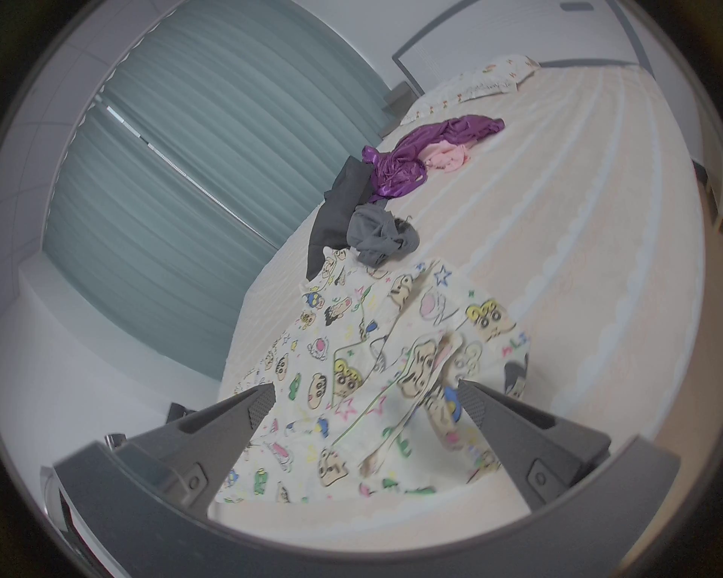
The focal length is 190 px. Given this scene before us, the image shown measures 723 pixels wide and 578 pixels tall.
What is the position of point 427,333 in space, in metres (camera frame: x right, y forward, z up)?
(0.069, 0.194, -0.046)

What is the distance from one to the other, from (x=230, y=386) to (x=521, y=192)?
2.834 ft

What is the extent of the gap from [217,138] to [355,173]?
1.398 m

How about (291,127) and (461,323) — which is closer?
(461,323)

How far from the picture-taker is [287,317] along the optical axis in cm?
49.3

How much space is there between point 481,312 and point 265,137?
166.8cm

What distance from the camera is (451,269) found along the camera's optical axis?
0.200 m

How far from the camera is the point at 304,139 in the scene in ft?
3.952

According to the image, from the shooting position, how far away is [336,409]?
0.181 meters

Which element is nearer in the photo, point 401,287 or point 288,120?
point 401,287

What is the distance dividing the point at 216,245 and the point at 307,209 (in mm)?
793

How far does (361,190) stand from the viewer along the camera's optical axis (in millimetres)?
416

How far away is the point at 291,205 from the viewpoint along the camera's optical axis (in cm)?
139.5

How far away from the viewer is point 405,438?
0.118m

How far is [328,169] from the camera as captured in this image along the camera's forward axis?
137.3cm

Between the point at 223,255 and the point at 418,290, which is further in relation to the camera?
the point at 223,255

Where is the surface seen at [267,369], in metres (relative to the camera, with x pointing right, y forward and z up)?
(-0.213, 0.401, -0.184)

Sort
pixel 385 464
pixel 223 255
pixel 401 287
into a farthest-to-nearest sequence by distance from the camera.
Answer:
pixel 223 255 → pixel 401 287 → pixel 385 464

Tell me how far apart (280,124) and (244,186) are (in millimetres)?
531

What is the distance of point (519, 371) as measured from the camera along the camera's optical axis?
107 millimetres

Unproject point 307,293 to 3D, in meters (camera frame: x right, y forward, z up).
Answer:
(-0.114, 0.404, -0.009)

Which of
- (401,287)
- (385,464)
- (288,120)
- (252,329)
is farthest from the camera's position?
(288,120)

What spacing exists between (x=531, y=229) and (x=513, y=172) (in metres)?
0.136
